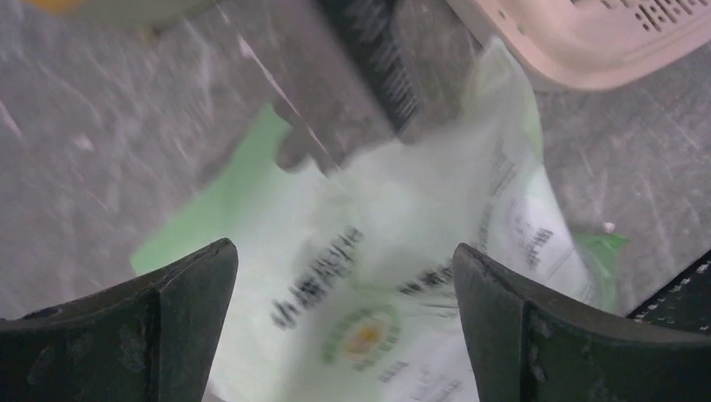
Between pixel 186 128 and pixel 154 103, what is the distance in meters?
0.041

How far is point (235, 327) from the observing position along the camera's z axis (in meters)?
0.187

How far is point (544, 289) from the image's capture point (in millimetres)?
94

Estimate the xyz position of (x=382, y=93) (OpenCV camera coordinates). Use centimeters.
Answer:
(0.9, -3.4, 11.8)

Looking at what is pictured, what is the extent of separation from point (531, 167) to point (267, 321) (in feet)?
0.608

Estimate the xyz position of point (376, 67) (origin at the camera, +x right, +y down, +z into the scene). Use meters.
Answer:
(0.006, -0.038, 0.107)

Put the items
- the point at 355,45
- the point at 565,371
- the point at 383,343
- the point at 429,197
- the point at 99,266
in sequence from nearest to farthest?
1. the point at 565,371
2. the point at 355,45
3. the point at 429,197
4. the point at 383,343
5. the point at 99,266

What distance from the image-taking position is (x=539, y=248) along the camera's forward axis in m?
0.239

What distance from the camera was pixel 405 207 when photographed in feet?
0.600

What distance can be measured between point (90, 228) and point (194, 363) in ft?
1.029

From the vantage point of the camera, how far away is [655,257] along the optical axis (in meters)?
0.343

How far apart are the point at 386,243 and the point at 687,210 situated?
0.340m

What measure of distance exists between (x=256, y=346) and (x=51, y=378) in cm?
13.4

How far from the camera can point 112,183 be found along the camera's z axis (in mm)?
354

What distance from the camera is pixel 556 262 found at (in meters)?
0.239

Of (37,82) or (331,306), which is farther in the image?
(37,82)

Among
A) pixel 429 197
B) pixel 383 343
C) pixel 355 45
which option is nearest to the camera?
pixel 355 45

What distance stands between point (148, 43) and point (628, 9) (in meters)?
0.413

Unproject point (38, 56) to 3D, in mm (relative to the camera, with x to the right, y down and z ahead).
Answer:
(-308, -141, 364)

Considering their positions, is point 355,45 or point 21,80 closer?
point 355,45

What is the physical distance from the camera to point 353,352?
0.200 metres

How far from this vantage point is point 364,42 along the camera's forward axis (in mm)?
97
